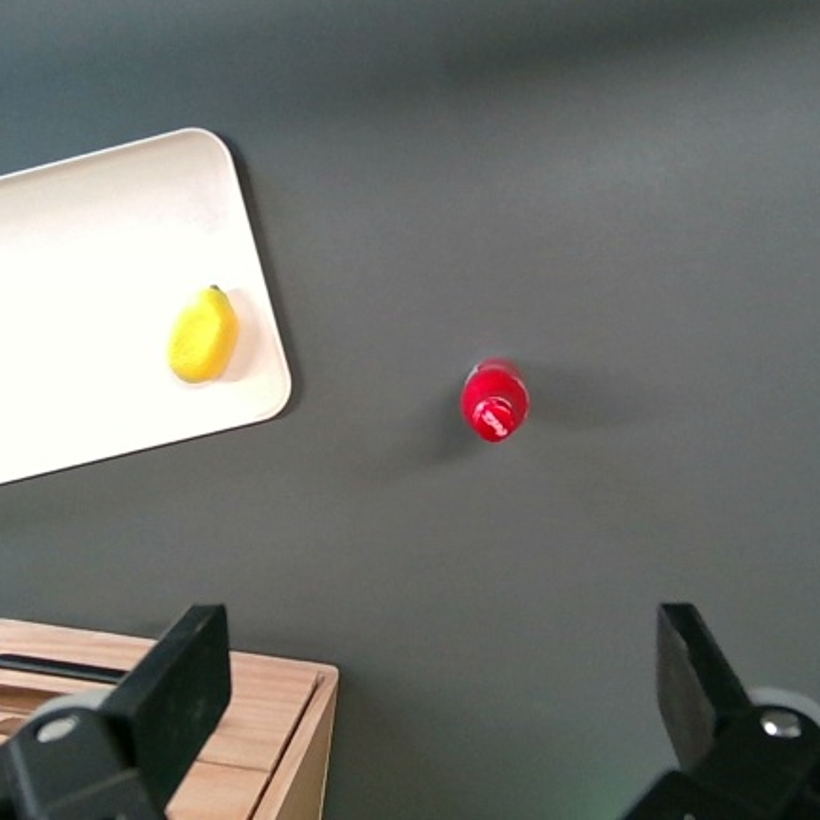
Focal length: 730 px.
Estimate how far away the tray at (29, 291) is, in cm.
66.1
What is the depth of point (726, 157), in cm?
65.1
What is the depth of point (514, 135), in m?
0.648
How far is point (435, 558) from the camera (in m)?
0.686
